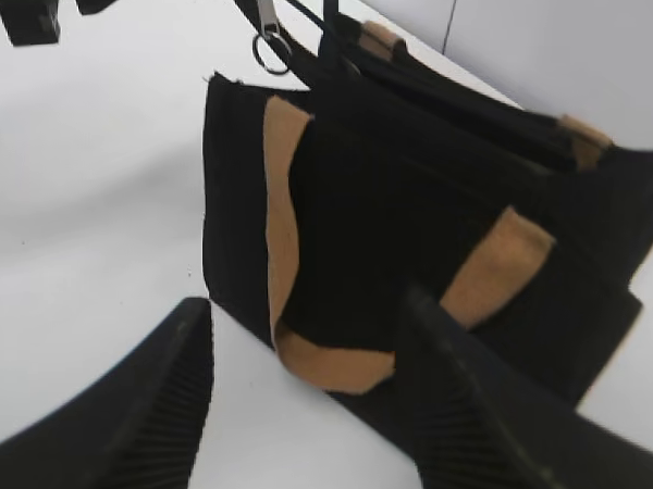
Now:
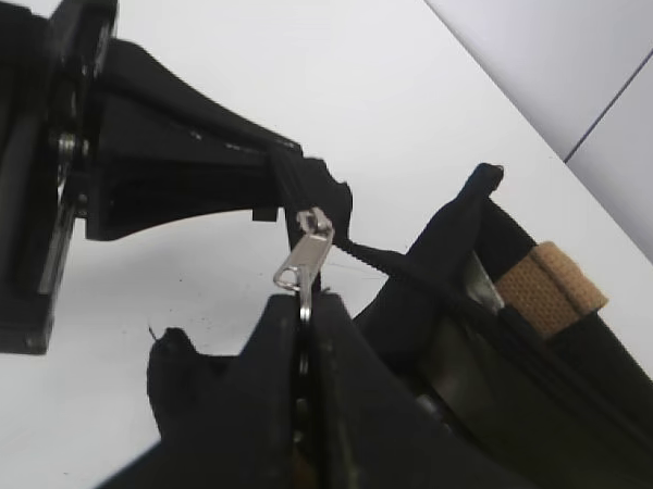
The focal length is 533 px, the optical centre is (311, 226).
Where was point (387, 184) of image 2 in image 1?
hidden
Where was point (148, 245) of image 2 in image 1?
[142, 176]
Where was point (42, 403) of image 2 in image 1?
[94, 285]
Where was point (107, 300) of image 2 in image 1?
[122, 215]
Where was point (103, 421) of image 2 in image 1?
[142, 285]
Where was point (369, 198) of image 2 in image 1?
hidden
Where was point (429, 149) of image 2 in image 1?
hidden
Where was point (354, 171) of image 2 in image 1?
hidden
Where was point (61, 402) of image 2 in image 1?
[108, 282]
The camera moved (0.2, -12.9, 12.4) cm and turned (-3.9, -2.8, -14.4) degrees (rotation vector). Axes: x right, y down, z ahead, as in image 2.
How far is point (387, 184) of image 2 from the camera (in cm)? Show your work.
Same point in image 1: hidden, so can't triangulate
Estimated depth ≈ 42.8 cm
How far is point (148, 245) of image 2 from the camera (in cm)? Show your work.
Same point in image 1: (142, 176)
Lens distortion: small
With the camera's turn undone = (142, 176) rotated by (3.9, 2.8, 14.4) degrees = (190, 103)
Parallax in y = 103 - 245 = -142 px
Pixels from centre = 103 - 226 = -123 px
Depth = (focal length · move down - pixels from centre · move ahead) / parallax = (533 · (-12.9) - (-123) · 12.4) / (-142) = (-6875.7 - (-1525.2)) / (-142) = -5350.5 / (-142) = 37.7 cm
